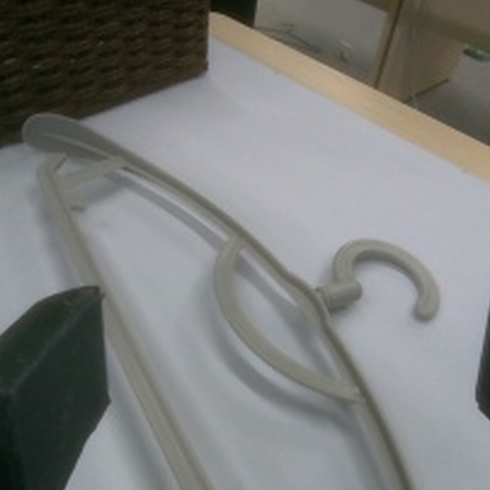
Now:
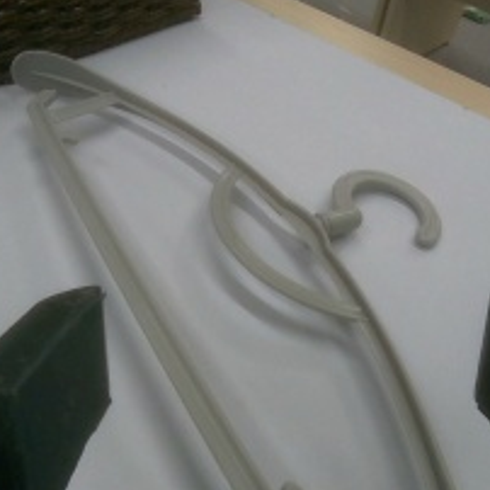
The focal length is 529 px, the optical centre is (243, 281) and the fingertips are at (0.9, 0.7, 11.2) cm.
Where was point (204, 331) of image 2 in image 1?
[205, 408]
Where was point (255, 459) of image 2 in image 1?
out of view
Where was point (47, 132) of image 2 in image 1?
[55, 195]
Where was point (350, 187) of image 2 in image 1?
[351, 258]
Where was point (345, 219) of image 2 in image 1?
[345, 293]
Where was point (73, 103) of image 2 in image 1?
[82, 165]
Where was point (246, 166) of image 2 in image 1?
[248, 235]
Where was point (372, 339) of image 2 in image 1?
[371, 423]
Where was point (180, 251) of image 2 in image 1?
[182, 321]
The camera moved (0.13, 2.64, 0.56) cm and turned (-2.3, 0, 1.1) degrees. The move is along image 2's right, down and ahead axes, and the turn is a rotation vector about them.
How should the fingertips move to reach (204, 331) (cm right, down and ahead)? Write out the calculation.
In image 1: (205, 408)
Lens distortion: small
Corrected for the turn = (205, 408) rotated by (2.3, 0, -1.1) degrees = (208, 386)
Shift in y = 386 − 331 = 55 px
Pixels from centre = 386 − 281 = 105 px
Depth = (focal length × move down − pixels from centre × move ahead) ÷ shift = (529 × 2.64 − 105 × 0.56) ÷ 55 = (1396.56 − 58.8) ÷ 55 = 1337.76 ÷ 55 = 24.3 cm
Right of the camera = (x − centre x) × depth ÷ focal length = (204 − 243) × 24.3 ÷ 529 = -1.8 cm
Down from the camera = (y − centre y) × depth ÷ focal length = (331 − 281) × 24.3 ÷ 529 = 2.3 cm
From the fingertips = (right, down, depth) − fingertips = (-1.8, 2.3, 24.3) − (0.9, 0.7, 11.2) = (-2.7, 1.6, 13.1) cm
Is that point where the fingertips would close? no
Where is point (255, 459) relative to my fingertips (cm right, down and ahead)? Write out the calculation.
In image 1: out of view, so can't triangulate
Estimated depth ≈ 20.1 cm
Right of the camera = (x − centre x) × depth ÷ focal length = (255 − 243) × 20.1 ÷ 529 = 0.5 cm
Down from the camera = (y − centre y) × depth ÷ focal length = (459 − 281) × 20.1 ÷ 529 = 6.8 cm
From the fingertips = (right, down, depth) − fingertips = (0.5, 6.8, 20.1) − (0.9, 0.7, 11.2) = (-0.4, 6.1, 8.9) cm
Is that point where the fingertips would close? no
